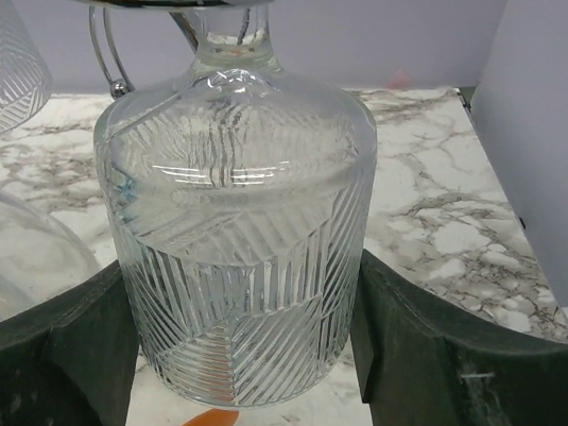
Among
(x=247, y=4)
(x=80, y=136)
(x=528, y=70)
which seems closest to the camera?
(x=247, y=4)

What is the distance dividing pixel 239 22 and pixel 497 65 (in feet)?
1.946

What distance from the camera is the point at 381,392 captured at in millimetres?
119

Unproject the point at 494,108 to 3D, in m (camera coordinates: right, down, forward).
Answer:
(0.292, -0.145, 0.581)

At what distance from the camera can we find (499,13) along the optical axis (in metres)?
0.549

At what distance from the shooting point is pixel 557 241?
44.8 cm

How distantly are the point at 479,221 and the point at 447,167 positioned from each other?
86mm

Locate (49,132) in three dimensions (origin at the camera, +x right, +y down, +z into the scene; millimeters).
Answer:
(-330, -114, 569)

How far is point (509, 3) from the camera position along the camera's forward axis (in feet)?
1.756

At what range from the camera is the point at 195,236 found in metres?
0.090

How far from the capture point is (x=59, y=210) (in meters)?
0.474

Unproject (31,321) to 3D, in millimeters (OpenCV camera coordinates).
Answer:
(-53, 23, 85)

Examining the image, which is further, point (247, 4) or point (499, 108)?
point (499, 108)

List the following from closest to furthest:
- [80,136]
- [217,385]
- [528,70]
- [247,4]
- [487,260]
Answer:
[247,4] → [217,385] → [487,260] → [528,70] → [80,136]

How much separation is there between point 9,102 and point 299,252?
0.202 m

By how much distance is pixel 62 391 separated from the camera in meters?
0.083

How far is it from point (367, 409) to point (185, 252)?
29.7cm

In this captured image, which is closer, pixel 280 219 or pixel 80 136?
pixel 280 219

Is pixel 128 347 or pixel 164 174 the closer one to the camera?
pixel 164 174

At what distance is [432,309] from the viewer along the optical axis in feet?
0.299

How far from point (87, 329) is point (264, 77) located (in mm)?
71

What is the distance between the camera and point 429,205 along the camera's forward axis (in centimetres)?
47.2

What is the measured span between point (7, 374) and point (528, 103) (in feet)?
1.884
